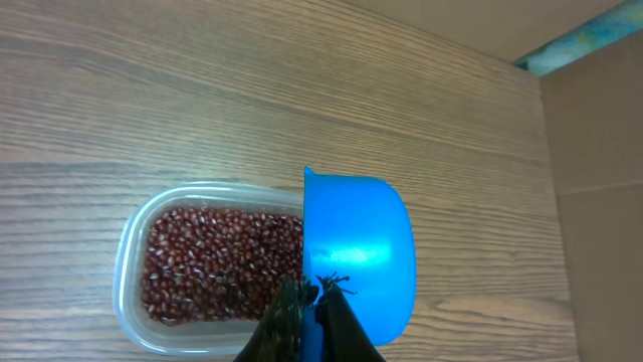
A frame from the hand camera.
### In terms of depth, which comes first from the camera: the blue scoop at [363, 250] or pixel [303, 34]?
the blue scoop at [363, 250]

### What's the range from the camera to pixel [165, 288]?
23.1 centimetres

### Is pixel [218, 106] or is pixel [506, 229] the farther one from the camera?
pixel [506, 229]

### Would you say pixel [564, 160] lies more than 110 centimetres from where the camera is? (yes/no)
no

